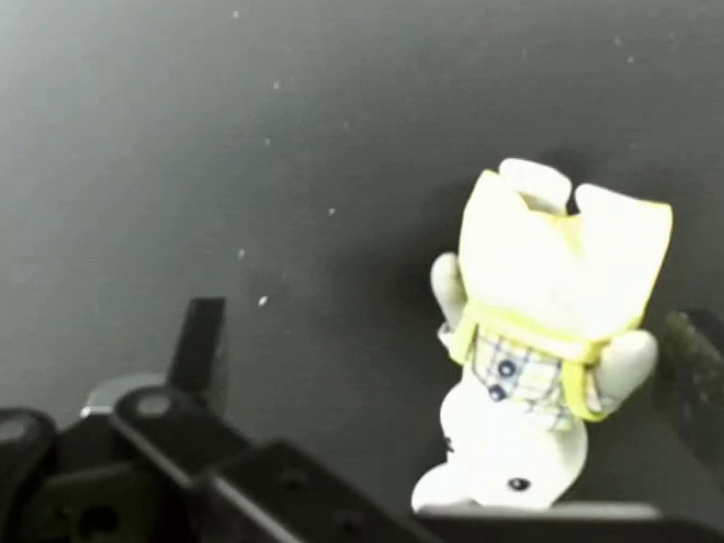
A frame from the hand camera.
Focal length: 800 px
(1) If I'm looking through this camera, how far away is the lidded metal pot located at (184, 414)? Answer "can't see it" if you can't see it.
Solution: can't see it
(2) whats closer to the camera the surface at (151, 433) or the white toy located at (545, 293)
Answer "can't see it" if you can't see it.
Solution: The surface at (151, 433)
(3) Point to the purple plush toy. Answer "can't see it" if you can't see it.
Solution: can't see it
